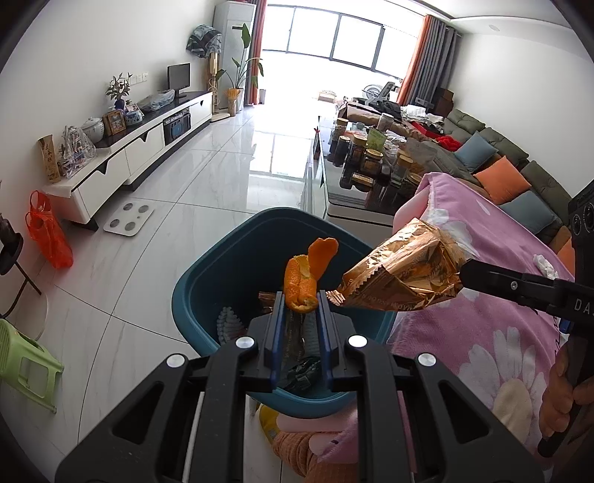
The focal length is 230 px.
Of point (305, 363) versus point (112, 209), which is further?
point (112, 209)

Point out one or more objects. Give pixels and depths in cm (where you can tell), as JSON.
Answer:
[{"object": "orange peel", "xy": [304, 277], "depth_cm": 13.5}, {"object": "crumpled gold foil wrapper", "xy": [401, 277], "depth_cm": 12.6}, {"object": "teal trash bin", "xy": [208, 282], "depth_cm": 22.2}, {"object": "pink floral blanket", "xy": [494, 334]}, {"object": "white tiled floor", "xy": [156, 238], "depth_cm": 100.1}]

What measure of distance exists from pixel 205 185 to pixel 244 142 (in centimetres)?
83.0

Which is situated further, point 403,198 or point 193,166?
point 193,166

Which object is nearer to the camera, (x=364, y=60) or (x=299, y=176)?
(x=299, y=176)

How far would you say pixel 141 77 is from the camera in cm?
120.9

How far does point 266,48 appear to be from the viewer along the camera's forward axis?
3401mm

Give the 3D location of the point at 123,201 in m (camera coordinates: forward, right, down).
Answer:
(1.138, -1.142, -0.236)

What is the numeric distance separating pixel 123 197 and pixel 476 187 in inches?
99.94

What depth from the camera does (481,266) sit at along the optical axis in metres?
0.107

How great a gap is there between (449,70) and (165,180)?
4.017m

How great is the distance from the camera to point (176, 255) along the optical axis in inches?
37.58

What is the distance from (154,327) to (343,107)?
5.339 feet

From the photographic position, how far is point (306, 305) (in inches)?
4.53

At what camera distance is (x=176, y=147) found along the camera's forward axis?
170.2 centimetres

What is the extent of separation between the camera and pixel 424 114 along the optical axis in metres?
2.210

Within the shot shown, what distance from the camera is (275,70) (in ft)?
11.883

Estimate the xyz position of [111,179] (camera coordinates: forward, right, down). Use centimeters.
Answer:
(99.6, -113.8, -35.8)
